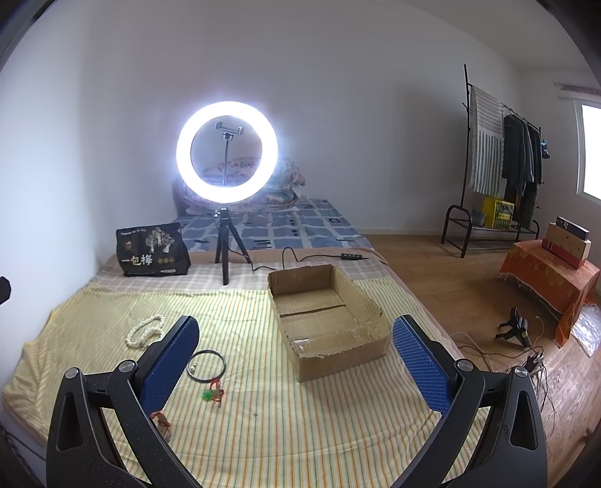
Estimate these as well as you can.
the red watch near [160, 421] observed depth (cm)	21.5
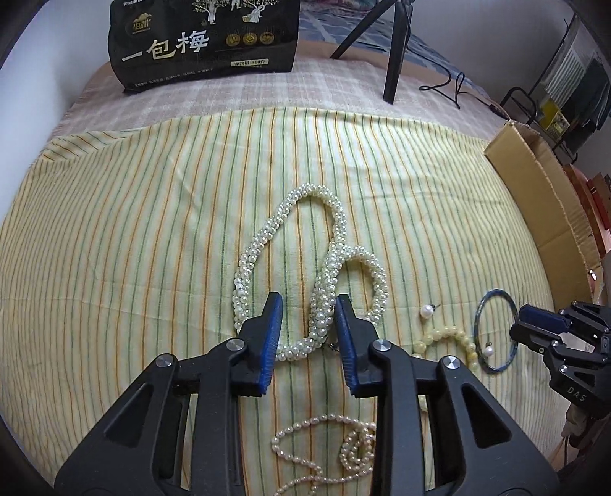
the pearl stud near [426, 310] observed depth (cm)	13.0
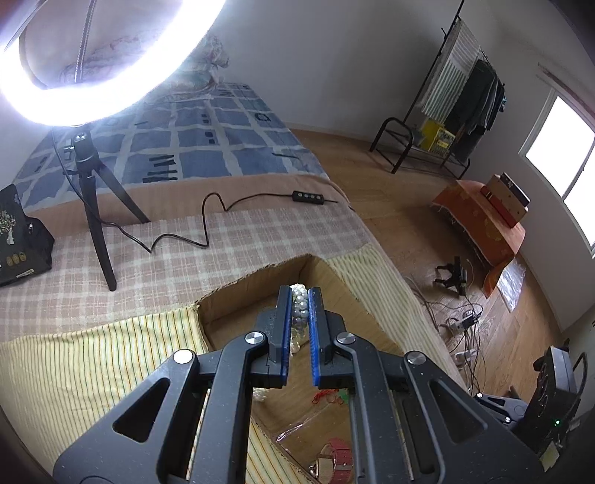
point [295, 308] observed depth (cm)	11.3
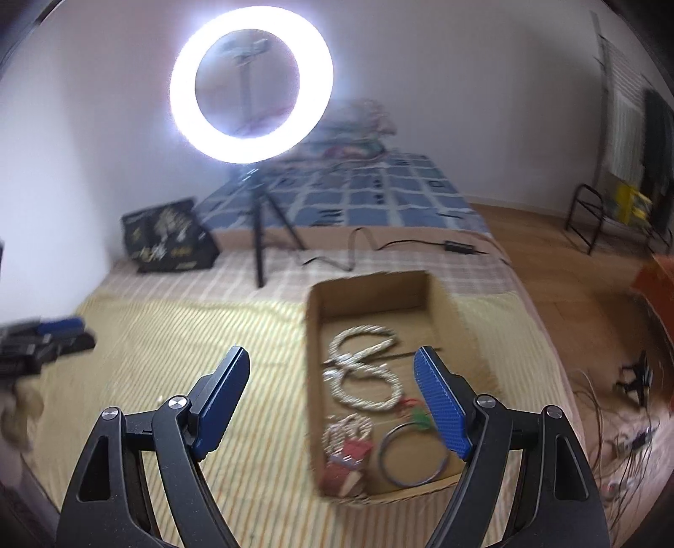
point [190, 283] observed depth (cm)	46.2
